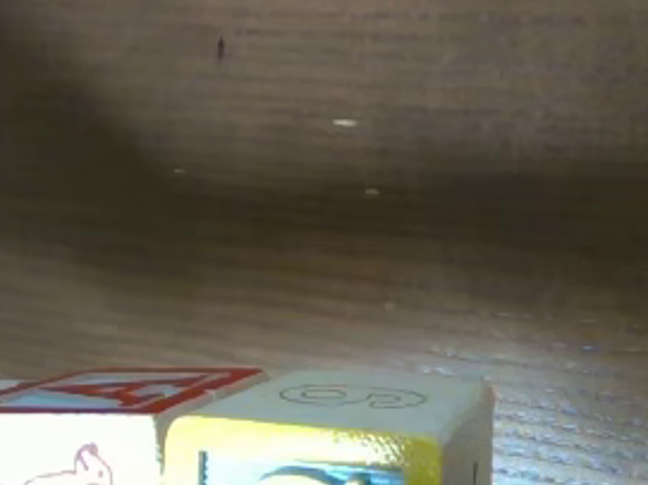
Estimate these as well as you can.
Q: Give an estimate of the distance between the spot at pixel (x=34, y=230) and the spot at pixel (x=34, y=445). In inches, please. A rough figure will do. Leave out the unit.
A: 5
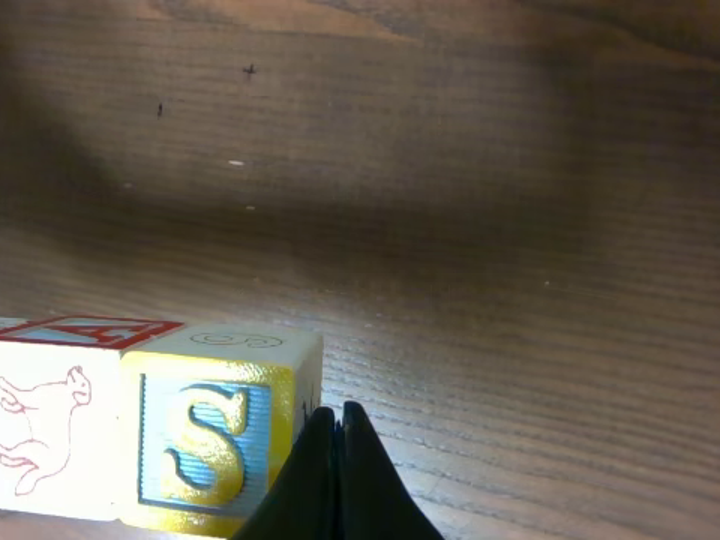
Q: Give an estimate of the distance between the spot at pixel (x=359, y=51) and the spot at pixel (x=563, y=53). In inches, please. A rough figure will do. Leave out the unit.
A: 3
